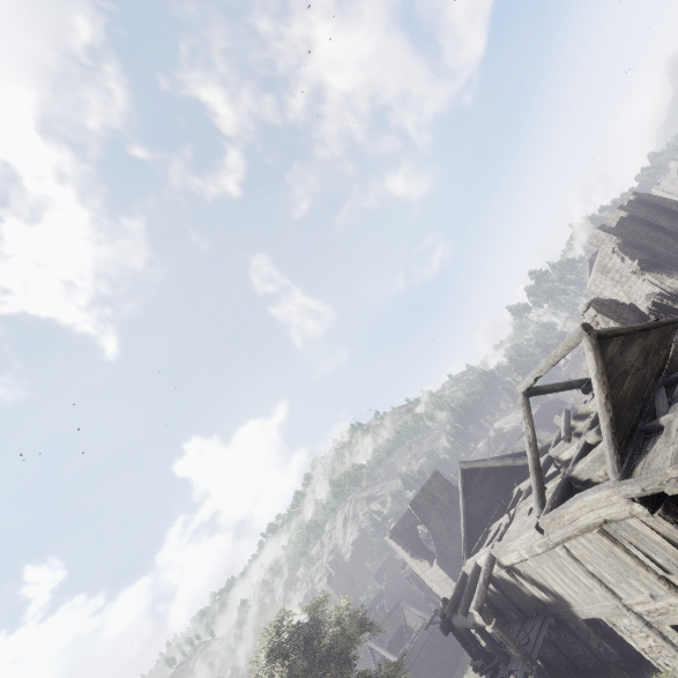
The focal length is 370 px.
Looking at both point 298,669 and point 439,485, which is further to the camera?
point 439,485

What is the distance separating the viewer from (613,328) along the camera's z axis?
42.0 feet

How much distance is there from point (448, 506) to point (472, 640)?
1282 cm

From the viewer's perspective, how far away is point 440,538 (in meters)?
29.4

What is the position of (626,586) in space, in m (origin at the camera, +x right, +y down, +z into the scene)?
(8.84, 7.55, 11.28)

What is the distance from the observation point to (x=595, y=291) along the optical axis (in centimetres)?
3077

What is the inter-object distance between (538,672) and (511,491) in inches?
393

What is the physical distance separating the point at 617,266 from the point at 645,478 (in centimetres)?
2639

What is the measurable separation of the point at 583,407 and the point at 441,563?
16.7 metres

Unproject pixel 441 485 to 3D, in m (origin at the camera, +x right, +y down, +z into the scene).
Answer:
(8.98, 12.61, 31.97)

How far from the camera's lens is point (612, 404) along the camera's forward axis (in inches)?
437

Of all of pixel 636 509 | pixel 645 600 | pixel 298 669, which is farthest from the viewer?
pixel 298 669

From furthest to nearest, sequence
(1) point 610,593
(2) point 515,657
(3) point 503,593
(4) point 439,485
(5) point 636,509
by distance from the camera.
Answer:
(4) point 439,485
(3) point 503,593
(2) point 515,657
(1) point 610,593
(5) point 636,509

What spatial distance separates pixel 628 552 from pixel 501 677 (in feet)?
34.1

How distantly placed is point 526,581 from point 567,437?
6.67 meters

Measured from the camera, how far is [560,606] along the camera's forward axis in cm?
1469

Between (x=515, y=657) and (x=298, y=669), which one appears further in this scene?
(x=298, y=669)

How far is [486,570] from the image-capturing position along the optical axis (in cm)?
1631

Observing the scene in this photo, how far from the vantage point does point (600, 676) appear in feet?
47.6

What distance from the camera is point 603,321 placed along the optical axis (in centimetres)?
1780

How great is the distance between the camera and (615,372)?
11838 millimetres

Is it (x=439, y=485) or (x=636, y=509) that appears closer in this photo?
(x=636, y=509)

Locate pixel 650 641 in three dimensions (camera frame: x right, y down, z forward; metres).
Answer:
(9.93, 9.58, 11.71)
